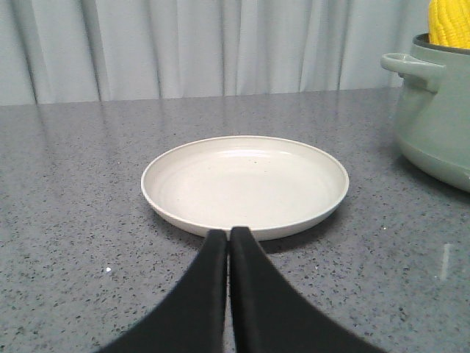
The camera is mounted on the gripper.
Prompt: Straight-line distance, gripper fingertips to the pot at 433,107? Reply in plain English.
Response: Roughly 30.4 cm.

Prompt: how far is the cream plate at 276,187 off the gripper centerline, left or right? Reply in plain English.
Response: I'd say 5.5 cm to the right.

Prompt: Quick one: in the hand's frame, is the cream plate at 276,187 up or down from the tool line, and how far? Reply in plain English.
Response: Shift 8.9 cm down.

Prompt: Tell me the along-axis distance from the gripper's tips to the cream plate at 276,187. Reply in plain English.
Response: 23.4 cm forward.

